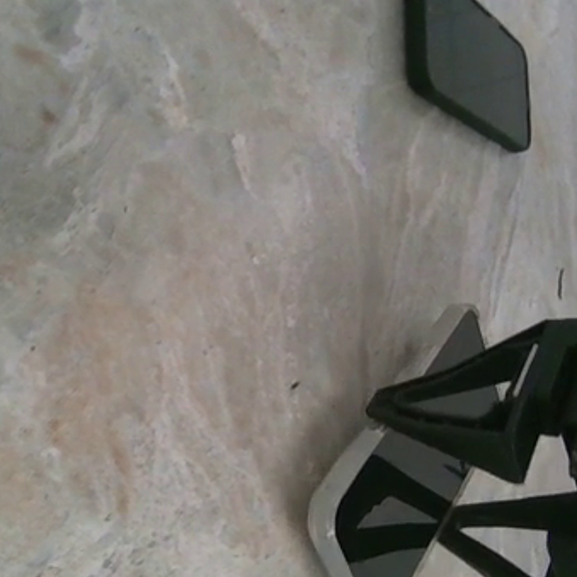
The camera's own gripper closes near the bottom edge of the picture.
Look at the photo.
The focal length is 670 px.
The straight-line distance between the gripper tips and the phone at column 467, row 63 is 35.2 cm.
